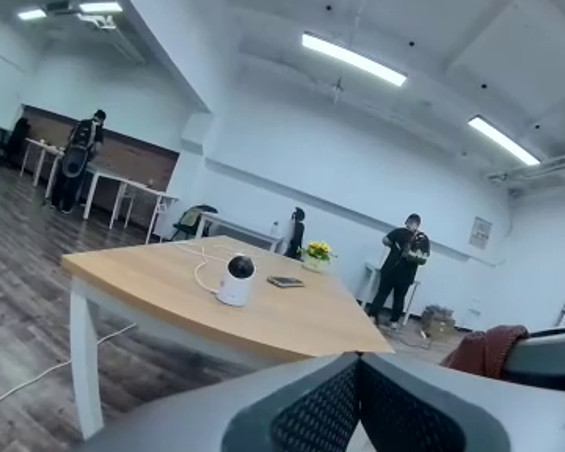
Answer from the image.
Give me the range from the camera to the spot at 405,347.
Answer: 2.31 m
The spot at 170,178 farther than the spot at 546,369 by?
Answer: 3.93 m
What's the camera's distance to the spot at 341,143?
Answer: 3.64 m
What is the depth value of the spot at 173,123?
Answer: 3.99 m
